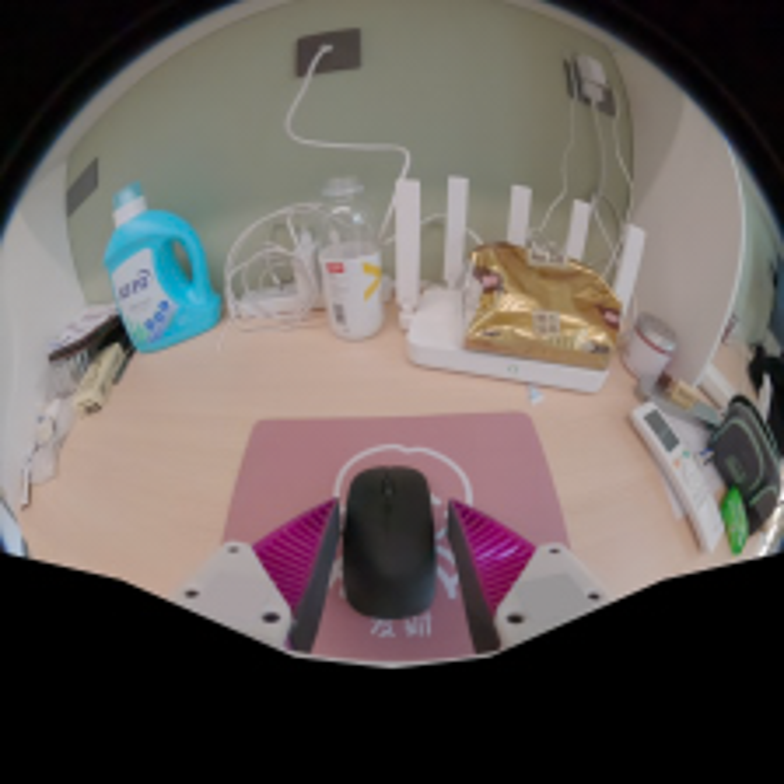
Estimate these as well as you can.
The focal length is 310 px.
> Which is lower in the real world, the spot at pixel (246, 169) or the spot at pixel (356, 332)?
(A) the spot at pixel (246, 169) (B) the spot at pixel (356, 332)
(B)
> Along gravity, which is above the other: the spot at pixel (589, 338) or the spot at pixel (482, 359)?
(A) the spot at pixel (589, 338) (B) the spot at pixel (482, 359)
(A)
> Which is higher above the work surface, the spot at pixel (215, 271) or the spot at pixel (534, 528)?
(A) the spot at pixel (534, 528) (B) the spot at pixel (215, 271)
(B)
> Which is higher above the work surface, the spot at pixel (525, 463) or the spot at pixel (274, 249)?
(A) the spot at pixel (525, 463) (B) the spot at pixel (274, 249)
(B)
